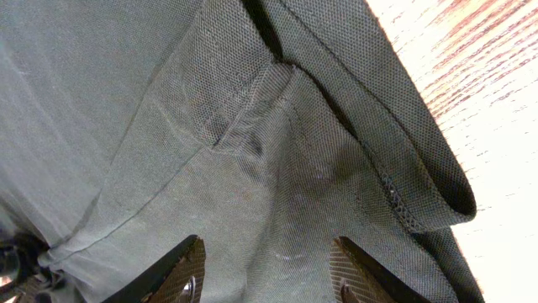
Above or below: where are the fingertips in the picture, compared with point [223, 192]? The fingertips appear below point [223, 192] in the picture.
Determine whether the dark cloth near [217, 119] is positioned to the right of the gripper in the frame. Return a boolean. false
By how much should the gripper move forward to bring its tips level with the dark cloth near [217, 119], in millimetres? Around 48 mm to go.
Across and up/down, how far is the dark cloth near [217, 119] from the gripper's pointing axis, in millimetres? You'd move 23 mm to the left and 32 mm up.
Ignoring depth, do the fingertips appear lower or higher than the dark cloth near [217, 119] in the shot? The fingertips are lower in the shot.
